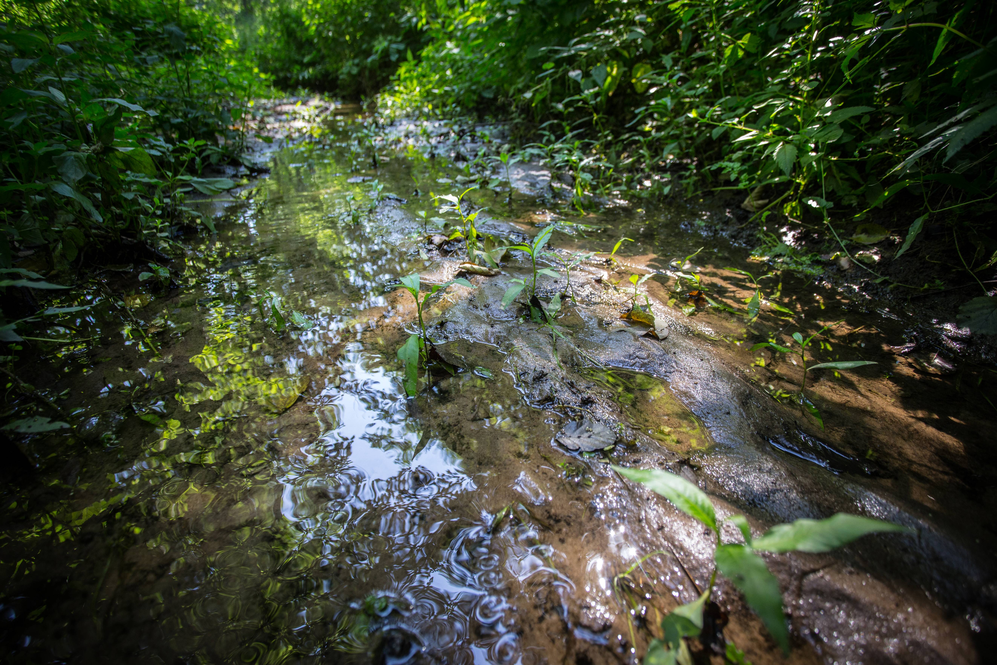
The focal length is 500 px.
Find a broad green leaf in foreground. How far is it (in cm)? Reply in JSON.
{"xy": [822, 532], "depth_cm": 34.2}
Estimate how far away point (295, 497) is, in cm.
47.3
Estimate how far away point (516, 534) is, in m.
0.440
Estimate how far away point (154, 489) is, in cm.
47.9
